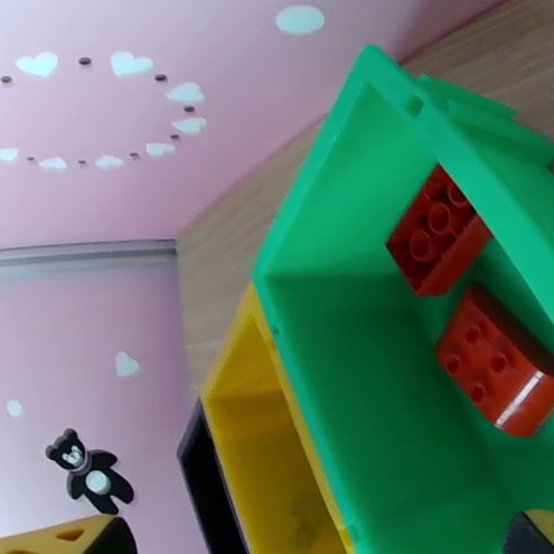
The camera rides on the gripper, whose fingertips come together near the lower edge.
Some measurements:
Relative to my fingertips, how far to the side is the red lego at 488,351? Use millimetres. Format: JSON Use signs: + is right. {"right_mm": 67}
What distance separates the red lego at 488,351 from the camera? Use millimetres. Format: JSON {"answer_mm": 177}
